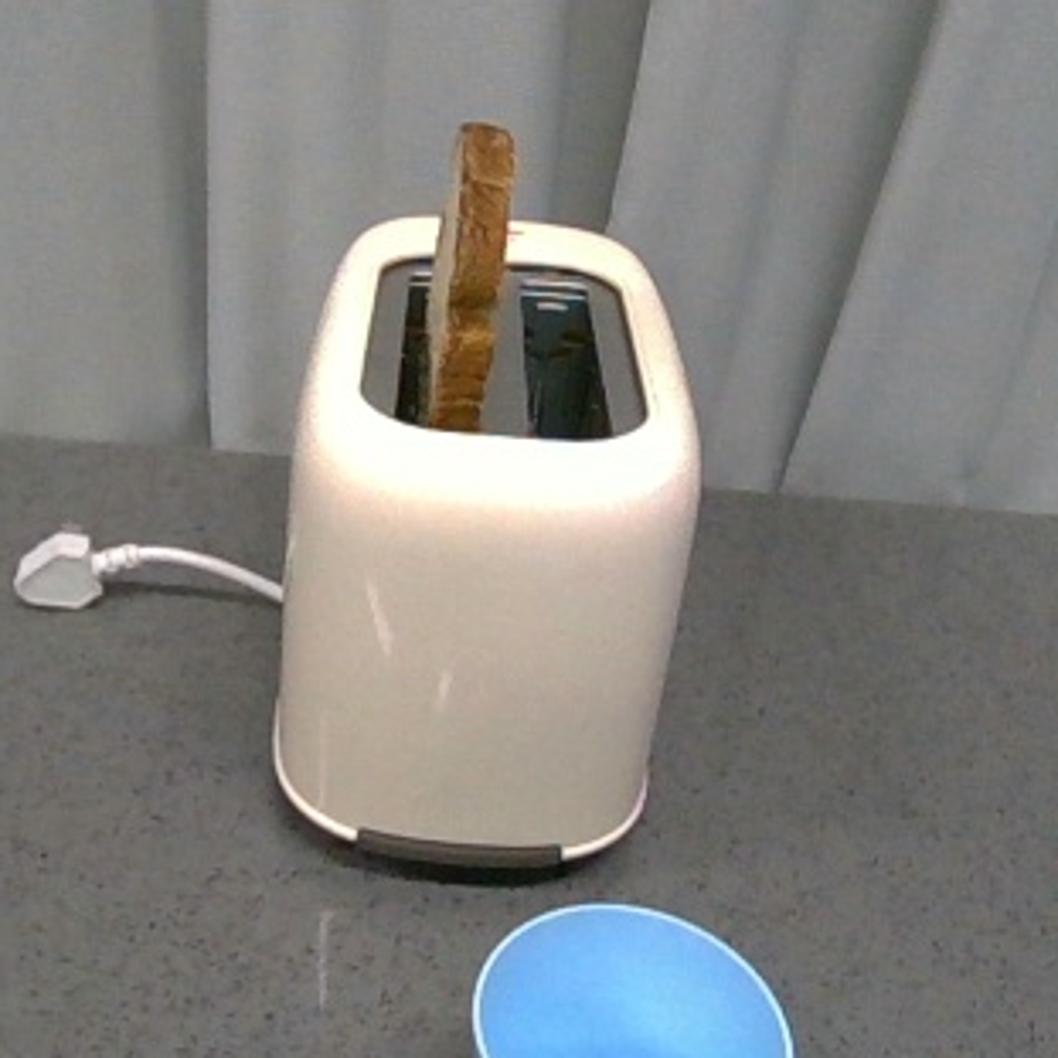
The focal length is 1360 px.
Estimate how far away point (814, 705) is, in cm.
57.1
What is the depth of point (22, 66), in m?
0.625
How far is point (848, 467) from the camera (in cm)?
70.0
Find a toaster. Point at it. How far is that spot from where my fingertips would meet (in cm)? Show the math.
Where the fingertips would meet: pixel (510, 834), depth ≈ 10.2 cm
Toaster: pixel (484, 603), depth ≈ 40.7 cm
Ahead = object depth - fingertip depth = 40.7 - 10.2 = 30.5 cm
Right of the fingertips ≈ 2.3 cm
Down from the fingertips ≈ -1.4 cm
Total distance = sqrt(ahead^2 + right^2 + down^2) = sqrt(30.5^2 + 2.3^2 + (-1.4)^2) = 30.6 cm
